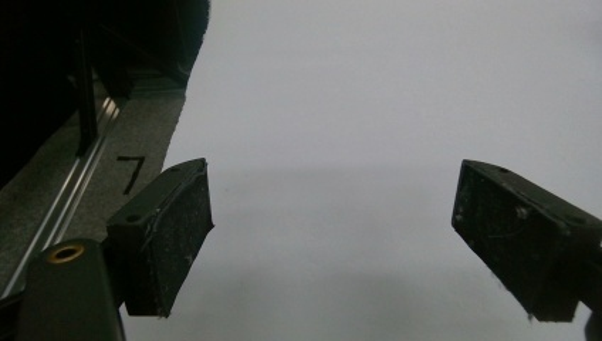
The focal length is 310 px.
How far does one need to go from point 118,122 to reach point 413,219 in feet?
3.907

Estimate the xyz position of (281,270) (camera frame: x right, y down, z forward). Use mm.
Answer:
(-9, 48, 149)

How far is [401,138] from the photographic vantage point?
20.3 centimetres

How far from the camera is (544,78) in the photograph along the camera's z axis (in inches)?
9.52

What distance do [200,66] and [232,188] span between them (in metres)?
0.142

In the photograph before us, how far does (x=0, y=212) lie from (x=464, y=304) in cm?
107.1

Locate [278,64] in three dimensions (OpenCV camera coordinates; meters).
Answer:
(-0.019, -0.091, 0.265)

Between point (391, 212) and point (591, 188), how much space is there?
4.49 inches

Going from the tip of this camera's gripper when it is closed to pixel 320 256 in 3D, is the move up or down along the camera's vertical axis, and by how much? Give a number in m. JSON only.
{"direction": "down", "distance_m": 0.035}

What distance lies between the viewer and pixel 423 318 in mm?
133

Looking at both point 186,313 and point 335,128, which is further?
point 335,128

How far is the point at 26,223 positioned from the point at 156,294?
988mm

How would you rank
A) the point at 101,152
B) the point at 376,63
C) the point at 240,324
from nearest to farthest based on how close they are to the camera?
1. the point at 240,324
2. the point at 376,63
3. the point at 101,152

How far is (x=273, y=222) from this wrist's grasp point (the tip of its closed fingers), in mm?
61

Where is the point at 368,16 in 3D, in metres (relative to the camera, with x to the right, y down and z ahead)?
(0.069, -0.159, 0.315)

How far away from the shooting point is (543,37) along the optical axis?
0.925 feet

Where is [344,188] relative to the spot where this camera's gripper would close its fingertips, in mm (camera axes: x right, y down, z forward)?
(15, 3, 65)

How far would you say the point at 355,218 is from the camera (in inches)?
6.52

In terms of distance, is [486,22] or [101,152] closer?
[486,22]

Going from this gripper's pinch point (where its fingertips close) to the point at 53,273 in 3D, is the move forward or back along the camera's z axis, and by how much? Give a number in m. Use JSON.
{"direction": "back", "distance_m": 0.057}

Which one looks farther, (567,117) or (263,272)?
(567,117)

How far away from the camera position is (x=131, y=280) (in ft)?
0.223

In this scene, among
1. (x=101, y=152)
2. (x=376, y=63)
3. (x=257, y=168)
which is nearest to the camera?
(x=257, y=168)

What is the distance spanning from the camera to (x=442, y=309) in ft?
0.444

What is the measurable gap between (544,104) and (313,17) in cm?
21.9

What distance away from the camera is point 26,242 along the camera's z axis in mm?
747

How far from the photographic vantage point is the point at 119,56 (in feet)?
3.608
